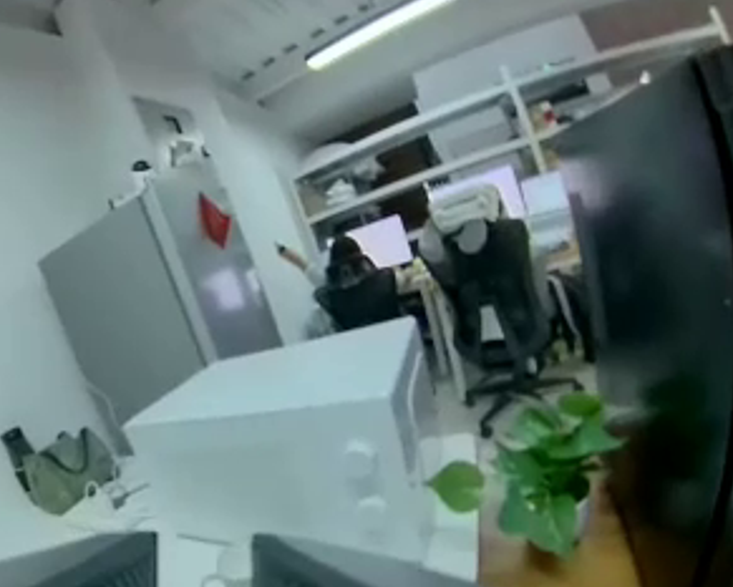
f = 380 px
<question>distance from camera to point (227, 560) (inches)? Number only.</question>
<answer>15.1</answer>
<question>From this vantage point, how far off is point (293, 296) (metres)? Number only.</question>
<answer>2.808</answer>
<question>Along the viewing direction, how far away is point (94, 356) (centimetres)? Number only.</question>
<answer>97.4</answer>
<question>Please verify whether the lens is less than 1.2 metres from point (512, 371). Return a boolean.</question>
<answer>false</answer>
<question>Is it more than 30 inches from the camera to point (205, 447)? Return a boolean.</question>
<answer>false</answer>
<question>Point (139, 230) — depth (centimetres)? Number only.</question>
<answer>88.1</answer>
